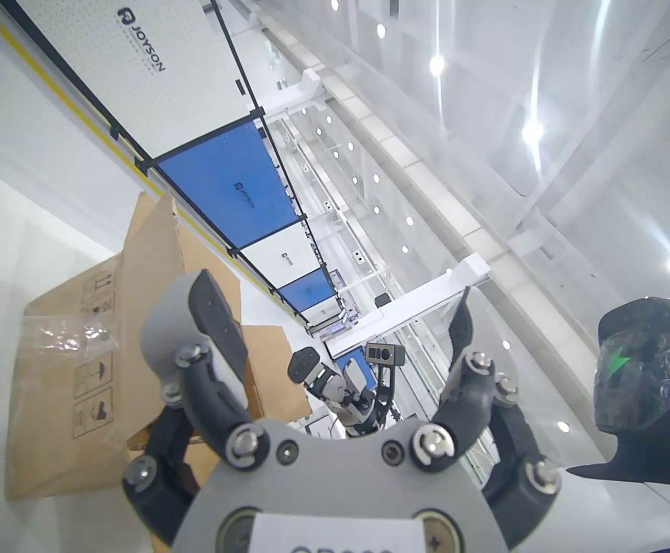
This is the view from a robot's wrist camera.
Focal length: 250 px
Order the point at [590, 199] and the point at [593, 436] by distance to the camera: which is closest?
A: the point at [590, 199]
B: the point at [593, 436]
A: the point at [590, 199]
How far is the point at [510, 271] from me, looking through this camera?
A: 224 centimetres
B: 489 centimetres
B: 489 centimetres
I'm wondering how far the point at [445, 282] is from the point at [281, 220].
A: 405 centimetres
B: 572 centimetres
A: 405 centimetres
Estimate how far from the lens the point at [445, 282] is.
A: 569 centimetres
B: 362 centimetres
A: 569 centimetres
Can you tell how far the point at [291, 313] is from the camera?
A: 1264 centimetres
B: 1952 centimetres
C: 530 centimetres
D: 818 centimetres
C: 530 centimetres
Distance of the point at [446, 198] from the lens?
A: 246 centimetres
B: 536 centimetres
B: 536 centimetres
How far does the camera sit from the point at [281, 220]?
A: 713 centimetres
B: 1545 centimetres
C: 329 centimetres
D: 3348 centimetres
C: 329 centimetres
